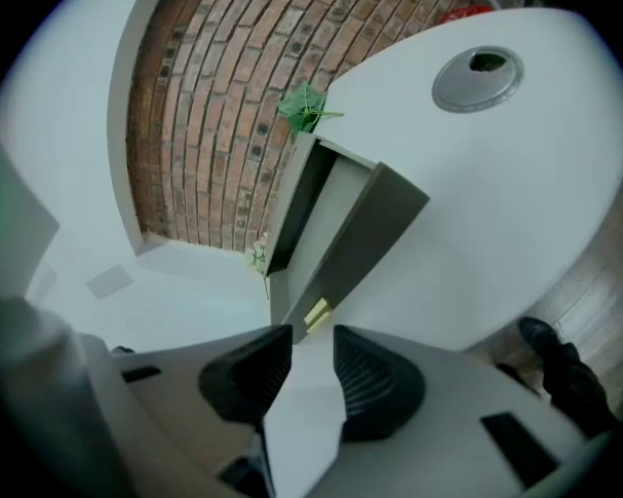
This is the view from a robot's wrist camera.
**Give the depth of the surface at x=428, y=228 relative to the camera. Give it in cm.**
7.7 centimeters

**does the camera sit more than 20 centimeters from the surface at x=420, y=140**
nope

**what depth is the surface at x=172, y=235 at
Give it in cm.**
63.6 centimeters

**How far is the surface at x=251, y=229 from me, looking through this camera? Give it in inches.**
27.2 inches

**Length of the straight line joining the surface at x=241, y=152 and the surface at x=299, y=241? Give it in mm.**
451 millimeters

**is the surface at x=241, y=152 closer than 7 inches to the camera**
nope

